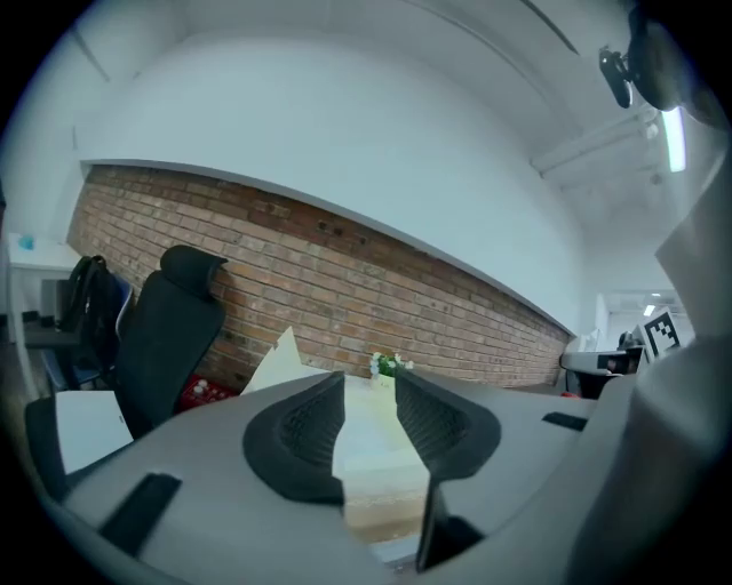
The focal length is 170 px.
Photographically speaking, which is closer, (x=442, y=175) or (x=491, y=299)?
(x=442, y=175)

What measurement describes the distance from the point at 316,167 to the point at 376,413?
965mm

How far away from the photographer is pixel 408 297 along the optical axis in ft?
2.752

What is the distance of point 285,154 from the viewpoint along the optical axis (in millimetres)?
536

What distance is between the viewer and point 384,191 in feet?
2.134

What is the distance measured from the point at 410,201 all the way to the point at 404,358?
74.1cm

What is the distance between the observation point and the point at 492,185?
2.806 feet

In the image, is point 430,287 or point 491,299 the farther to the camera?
point 491,299

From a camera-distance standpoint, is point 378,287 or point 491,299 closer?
point 378,287

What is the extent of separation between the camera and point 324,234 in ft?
2.390

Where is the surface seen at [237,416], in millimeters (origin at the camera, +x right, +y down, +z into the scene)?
(-56, 54, 53)

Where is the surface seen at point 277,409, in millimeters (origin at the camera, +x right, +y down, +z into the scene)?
(-42, 55, 64)

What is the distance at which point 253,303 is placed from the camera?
647mm

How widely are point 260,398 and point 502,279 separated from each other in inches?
44.89

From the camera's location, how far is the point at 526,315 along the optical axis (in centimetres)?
115.6

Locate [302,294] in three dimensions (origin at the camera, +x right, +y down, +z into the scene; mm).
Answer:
(-283, 18, 705)

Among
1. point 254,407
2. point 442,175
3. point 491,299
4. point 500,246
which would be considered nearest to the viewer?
point 254,407

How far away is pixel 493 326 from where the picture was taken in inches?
40.25

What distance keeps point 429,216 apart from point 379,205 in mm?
236

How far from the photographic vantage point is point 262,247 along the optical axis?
65.7 cm

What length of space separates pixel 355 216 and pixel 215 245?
0.623 meters

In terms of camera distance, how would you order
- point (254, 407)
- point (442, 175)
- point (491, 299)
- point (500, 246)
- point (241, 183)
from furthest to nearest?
point (491, 299), point (500, 246), point (442, 175), point (241, 183), point (254, 407)

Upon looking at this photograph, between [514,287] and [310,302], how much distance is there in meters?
1.160
